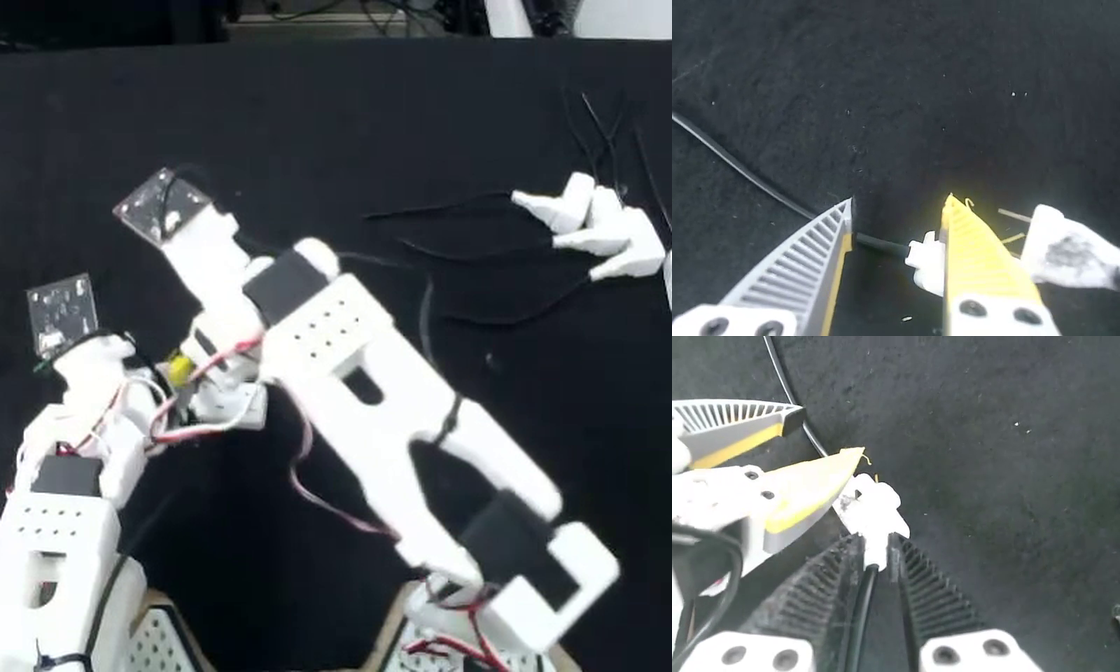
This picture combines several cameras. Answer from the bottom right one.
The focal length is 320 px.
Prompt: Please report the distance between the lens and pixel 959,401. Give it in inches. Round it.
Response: The camera is 8 inches from pixel 959,401.

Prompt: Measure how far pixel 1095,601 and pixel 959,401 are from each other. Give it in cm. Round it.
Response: It comes to 16 centimetres.

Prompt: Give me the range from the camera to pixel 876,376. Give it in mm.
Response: Estimated at 191 millimetres.

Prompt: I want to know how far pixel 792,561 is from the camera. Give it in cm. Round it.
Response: It's roughly 21 centimetres from the lens.

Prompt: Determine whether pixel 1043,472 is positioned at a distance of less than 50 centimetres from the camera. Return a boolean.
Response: True

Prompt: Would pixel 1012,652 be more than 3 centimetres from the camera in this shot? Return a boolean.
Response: True

